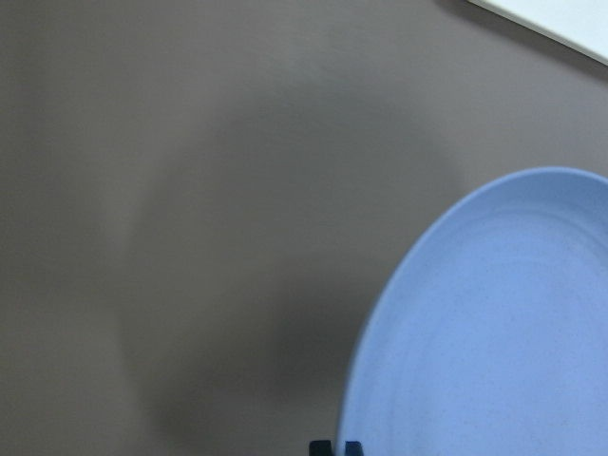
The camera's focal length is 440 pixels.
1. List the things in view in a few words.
Blue-lavender plate, grey-brown surface, white straight-edged object
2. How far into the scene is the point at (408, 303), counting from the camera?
About 0.183 metres
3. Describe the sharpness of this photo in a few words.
Soft and slightly blurry
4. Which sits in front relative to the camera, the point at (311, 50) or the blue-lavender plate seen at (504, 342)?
The blue-lavender plate seen at (504, 342)
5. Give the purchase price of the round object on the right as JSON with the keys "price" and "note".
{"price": null, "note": "The price can't be told from the photo."}
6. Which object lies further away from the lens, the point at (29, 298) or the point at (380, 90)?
The point at (380, 90)
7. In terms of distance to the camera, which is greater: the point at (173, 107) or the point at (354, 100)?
The point at (354, 100)
